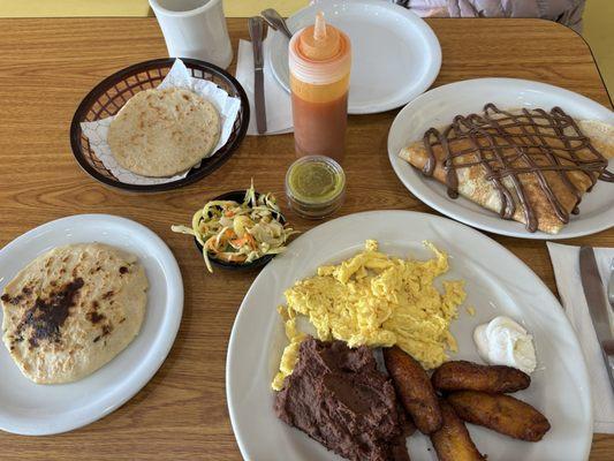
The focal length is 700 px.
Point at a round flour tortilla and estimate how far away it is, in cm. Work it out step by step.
Pixel: (164, 131)
Edges: (108, 144), (219, 119)
Span in pixels = sqrt((219 - 108)^2 + (144 - 119)^2) = 114 px
Physical span ≈ 12.8 cm
Depth = focal length * physical span / span in pixels = 700 * 12.8 / 114 = 78.6 cm
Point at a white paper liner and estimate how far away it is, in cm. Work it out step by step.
Pixel: (169, 81)
Edges: (98, 157), (226, 92)
Span in pixels = sqrt((226 - 98)^2 + (157 - 92)^2) = 144 px
Physical span ≈ 16.4 cm
Depth = focal length * physical span / span in pixels = 700 * 16.4 / 144 = 79.7 cm
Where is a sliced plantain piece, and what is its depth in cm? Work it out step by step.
Pixel: (500, 414)
Edges: (447, 398), (548, 429)
Span in pixels = sqrt((548 - 447)^2 + (429 - 398)^2) = 106 px
Physical span ≈ 9.4 cm
Depth = focal length * physical span / span in pixels = 700 * 9.4 / 106 = 62.1 cm
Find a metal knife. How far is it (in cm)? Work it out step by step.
Pixel: (258, 72)
Edges: (256, 16), (260, 134)
Span in pixels = sqrt((260 - 256)^2 + (134 - 16)^2) = 118 px
Physical span ≈ 14.1 cm
Depth = focal length * physical span / span in pixels = 700 * 14.1 / 118 = 83.6 cm
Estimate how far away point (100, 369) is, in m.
0.66
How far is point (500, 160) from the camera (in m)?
0.74
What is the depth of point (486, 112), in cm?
79.7
